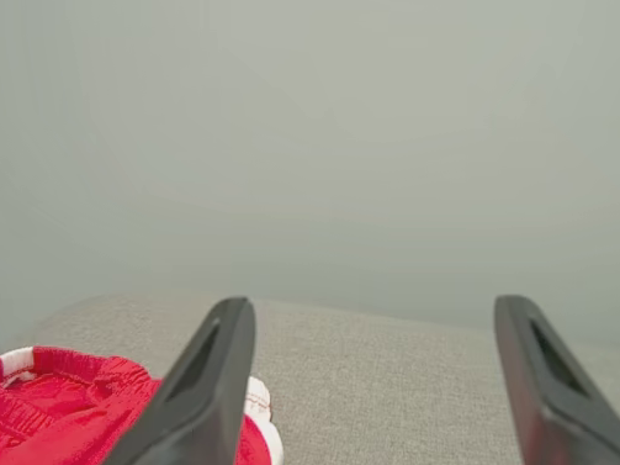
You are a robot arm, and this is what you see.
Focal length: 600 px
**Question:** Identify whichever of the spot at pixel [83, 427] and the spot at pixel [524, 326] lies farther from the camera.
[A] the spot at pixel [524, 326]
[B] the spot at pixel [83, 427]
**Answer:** B

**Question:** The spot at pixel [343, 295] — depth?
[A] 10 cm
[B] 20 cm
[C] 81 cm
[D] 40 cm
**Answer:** C

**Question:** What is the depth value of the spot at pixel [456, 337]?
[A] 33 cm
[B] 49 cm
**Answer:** B

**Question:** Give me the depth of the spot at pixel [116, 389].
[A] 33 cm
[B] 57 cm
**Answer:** A

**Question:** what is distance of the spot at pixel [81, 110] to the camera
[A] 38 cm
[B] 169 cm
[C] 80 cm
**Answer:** C

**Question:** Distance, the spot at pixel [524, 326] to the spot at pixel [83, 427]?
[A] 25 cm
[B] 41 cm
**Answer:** A

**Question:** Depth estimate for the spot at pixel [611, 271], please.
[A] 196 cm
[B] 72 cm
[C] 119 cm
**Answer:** B

